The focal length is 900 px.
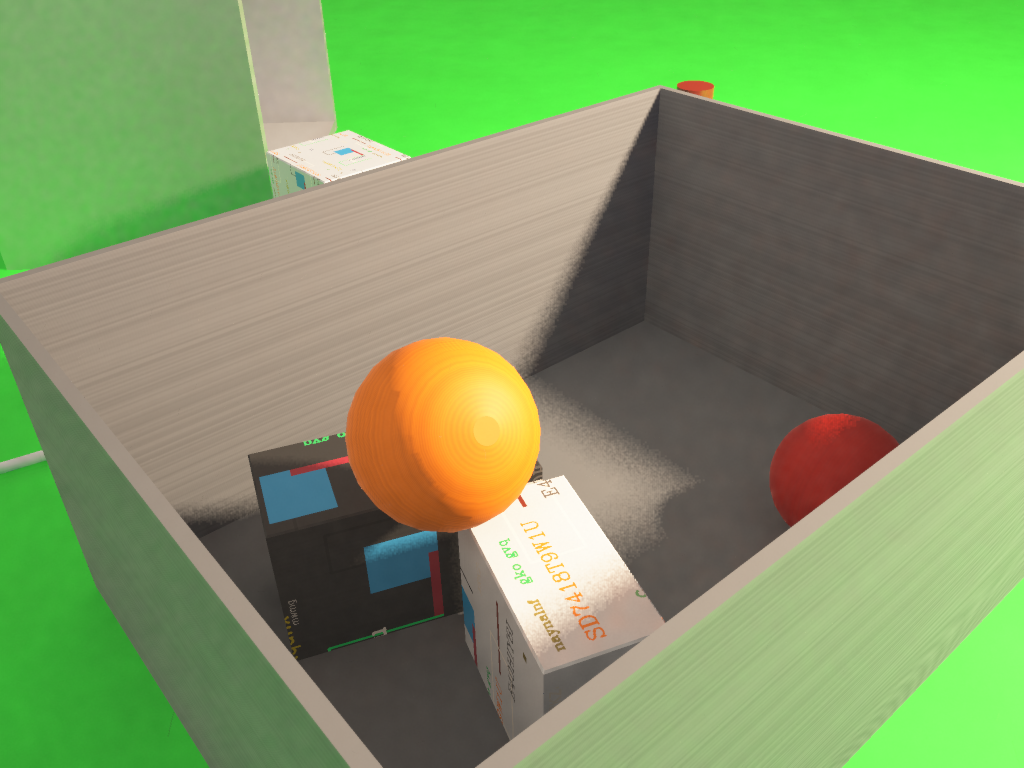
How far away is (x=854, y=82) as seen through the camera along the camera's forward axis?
3.789ft

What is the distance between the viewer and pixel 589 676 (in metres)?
0.309

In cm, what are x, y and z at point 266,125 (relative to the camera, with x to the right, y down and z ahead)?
(-27.8, -29.3, 102.3)

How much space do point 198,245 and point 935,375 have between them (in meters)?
0.386

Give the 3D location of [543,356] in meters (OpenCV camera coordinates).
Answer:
(0.021, -0.018, 0.599)

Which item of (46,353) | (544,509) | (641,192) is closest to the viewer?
(46,353)

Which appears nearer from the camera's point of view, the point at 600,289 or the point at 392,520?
the point at 392,520

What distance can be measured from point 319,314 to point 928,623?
0.314 m

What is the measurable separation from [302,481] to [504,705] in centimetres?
12.7

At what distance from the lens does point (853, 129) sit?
1005 mm

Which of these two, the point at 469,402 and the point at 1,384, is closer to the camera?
the point at 469,402

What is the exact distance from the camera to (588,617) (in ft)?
1.041

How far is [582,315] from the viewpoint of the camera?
60.8 cm

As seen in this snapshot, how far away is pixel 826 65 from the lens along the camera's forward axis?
1.224 meters

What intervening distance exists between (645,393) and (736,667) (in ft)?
1.149

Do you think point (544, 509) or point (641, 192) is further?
point (641, 192)

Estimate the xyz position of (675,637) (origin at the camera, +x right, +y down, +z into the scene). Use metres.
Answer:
(0.037, 0.058, 0.206)

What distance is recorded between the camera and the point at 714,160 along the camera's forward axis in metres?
0.553

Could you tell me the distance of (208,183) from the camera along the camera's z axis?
71.8 centimetres

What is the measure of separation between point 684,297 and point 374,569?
31.6 cm

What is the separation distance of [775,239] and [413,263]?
0.712 ft

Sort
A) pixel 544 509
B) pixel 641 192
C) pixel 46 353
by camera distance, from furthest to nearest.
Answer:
pixel 641 192
pixel 544 509
pixel 46 353

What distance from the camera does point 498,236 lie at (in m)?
0.527
